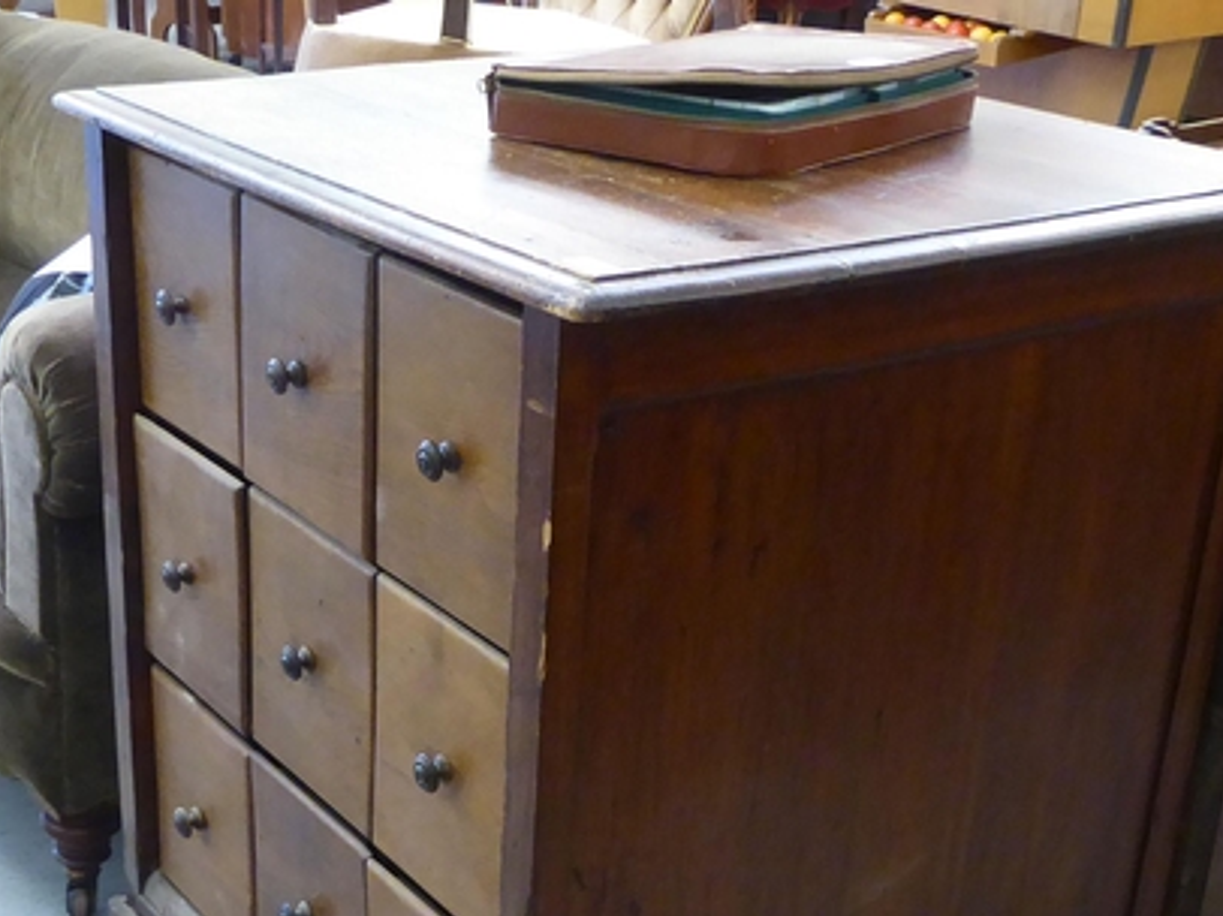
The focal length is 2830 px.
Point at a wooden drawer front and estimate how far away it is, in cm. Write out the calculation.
Position in the image: (465, 417)
Endpoints: (432, 278), (468, 625)
Apparent span = sqrt((468 - 432)^2 + (625 - 278)^2) = 349 px
Real span ≈ 23.6 cm
Distance = focal length * real span / apparent span = 2830 * 23.6 / 349 = 191.4 cm
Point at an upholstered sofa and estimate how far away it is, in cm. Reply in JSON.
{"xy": [40, 426], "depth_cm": 241.3}
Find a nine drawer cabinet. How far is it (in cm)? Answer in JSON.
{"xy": [655, 679], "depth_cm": 190.9}
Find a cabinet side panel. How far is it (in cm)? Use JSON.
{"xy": [860, 751], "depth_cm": 205.4}
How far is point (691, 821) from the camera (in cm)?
198.0
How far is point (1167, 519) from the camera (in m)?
2.14
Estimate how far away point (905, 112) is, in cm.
207.5
